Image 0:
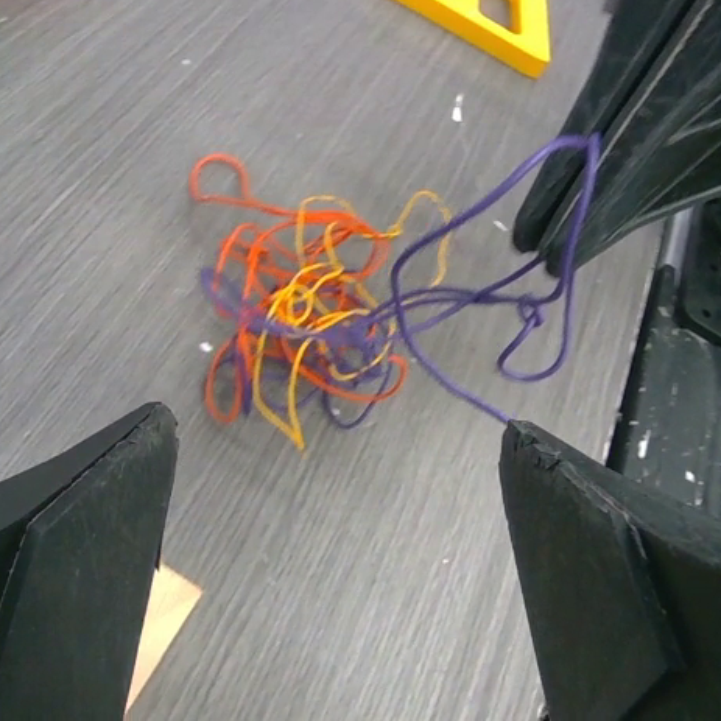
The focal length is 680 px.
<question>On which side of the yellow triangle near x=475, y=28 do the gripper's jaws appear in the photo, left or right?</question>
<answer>left</answer>
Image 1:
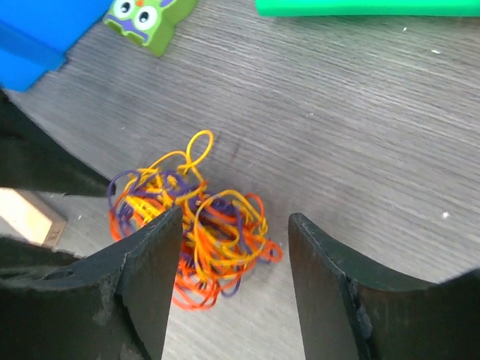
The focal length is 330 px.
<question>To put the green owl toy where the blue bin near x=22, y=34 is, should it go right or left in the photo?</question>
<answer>left</answer>
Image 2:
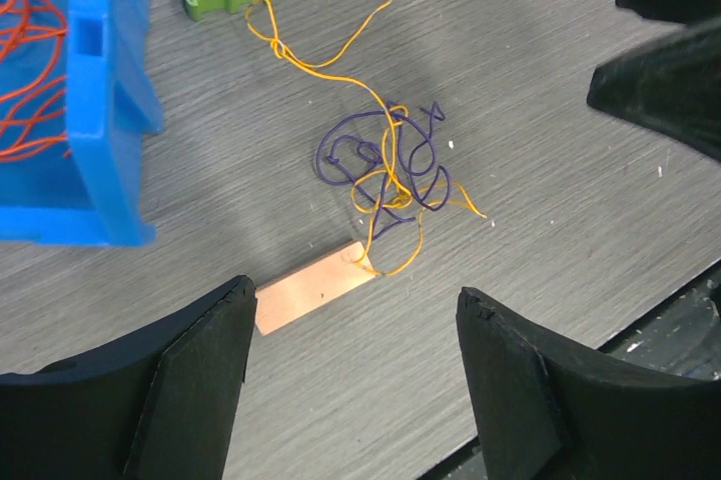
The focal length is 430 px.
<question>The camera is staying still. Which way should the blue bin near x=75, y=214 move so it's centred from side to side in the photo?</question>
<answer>right</answer>
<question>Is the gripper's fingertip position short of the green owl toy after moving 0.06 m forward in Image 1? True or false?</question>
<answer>true</answer>
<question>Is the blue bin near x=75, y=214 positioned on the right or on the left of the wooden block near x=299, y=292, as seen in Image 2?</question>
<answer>left</answer>
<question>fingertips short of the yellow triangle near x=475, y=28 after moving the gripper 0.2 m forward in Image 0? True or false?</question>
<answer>true</answer>
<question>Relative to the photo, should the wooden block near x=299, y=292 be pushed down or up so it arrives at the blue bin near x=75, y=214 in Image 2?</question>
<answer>up</answer>
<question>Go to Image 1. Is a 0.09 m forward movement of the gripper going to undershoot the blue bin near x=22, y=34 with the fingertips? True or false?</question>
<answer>true</answer>
